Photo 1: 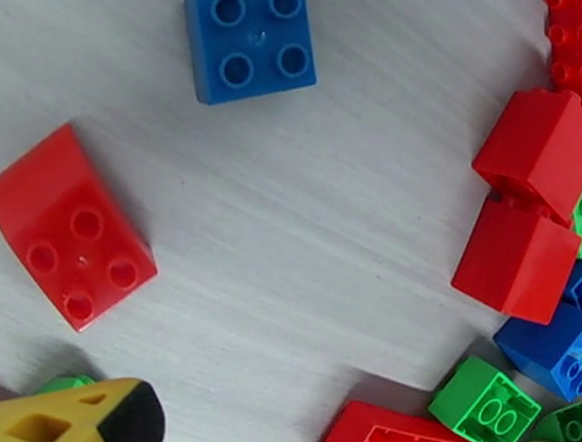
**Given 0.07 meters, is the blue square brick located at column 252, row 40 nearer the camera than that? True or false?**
false

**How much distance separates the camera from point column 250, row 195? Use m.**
Point column 250, row 195 sits about 0.164 meters away.

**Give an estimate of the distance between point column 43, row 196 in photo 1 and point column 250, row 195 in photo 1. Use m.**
I get 0.066 meters.

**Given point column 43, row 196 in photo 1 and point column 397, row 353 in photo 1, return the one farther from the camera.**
Point column 397, row 353 in photo 1, by depth.

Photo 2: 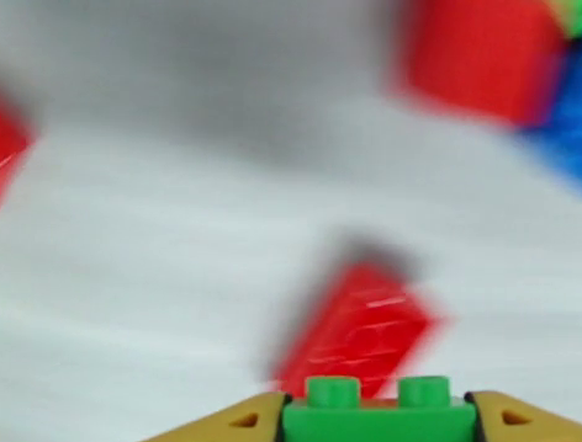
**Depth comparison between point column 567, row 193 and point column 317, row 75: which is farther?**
Point column 567, row 193 is more distant.

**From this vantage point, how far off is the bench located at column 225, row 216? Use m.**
Somewhere near 0.162 meters.

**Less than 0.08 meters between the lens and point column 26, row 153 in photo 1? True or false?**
false

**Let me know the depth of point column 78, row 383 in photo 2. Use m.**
I'd say 0.177 meters.

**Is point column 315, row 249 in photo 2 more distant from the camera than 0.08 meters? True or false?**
true

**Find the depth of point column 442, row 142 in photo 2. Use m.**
Approximately 0.164 meters.

